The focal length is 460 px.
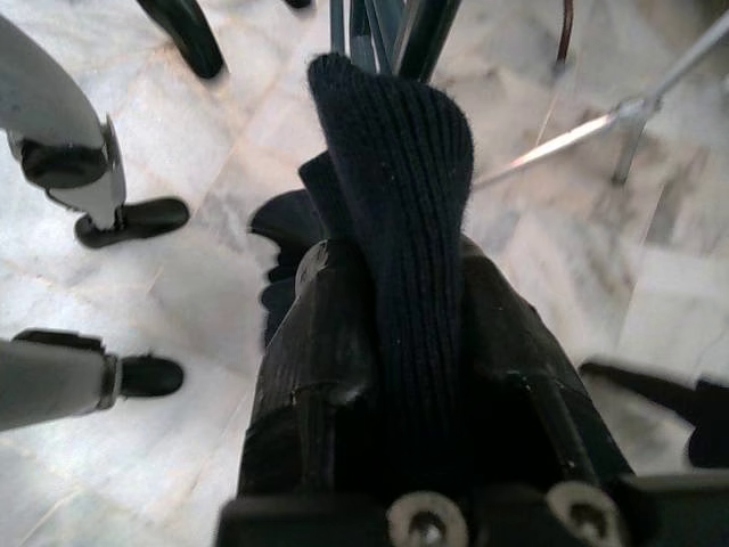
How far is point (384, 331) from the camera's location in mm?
61

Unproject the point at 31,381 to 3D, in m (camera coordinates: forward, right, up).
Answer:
(0.358, -0.262, -0.089)

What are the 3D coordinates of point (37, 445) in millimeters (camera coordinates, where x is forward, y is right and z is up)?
(726, -522, -282)

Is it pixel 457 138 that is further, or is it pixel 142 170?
pixel 142 170

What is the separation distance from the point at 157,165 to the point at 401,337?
0.918 m

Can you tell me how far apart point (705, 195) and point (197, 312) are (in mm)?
1181

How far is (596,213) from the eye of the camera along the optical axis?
3.368 feet

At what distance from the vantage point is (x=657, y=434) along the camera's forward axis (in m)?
0.937

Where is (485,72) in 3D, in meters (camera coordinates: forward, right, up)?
(1.048, 0.275, 0.446)

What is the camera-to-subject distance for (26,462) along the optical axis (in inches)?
28.29

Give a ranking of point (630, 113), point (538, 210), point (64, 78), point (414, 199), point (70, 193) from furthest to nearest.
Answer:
1. point (538, 210)
2. point (630, 113)
3. point (70, 193)
4. point (64, 78)
5. point (414, 199)

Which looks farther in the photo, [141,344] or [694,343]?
[694,343]

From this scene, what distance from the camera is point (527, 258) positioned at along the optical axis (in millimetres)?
972

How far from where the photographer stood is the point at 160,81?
909 millimetres

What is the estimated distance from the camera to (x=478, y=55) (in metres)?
1.057

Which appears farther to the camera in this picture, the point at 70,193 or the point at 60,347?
the point at 70,193

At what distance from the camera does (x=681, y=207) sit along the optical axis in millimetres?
1078

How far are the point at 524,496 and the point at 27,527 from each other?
0.910m

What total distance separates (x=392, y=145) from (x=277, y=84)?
0.985m

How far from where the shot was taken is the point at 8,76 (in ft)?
1.168

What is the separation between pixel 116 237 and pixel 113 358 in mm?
362

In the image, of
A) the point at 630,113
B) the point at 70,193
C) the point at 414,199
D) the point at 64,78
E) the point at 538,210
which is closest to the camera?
the point at 414,199

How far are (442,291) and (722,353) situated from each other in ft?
4.050
